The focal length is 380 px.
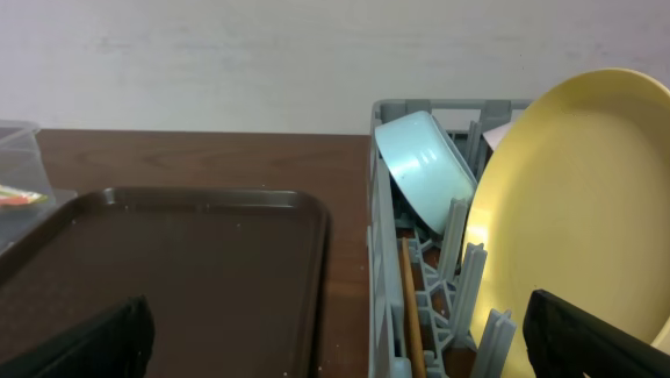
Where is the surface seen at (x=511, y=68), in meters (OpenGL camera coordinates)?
(0.253, 0.173, -0.539)

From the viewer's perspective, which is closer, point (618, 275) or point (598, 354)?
point (598, 354)

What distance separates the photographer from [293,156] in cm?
55.2

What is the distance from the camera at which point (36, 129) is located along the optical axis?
0.39m

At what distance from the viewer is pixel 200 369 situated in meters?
0.26

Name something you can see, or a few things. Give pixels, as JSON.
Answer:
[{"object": "wooden chopstick", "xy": [410, 318]}]

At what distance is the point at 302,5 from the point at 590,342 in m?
0.54

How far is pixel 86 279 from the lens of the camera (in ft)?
1.11

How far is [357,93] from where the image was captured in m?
0.58

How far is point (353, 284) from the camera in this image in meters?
0.33

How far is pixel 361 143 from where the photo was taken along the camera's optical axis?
1.928 ft

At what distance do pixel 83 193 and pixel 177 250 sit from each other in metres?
0.19

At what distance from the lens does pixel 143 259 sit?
1.187 feet

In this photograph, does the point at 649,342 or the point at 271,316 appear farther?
the point at 271,316

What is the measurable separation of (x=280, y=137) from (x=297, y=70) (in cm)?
11.1

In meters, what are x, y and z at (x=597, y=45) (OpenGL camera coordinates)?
(0.361, 0.196, -0.516)

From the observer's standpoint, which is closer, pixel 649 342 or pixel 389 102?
pixel 649 342

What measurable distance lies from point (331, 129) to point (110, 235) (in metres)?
0.35
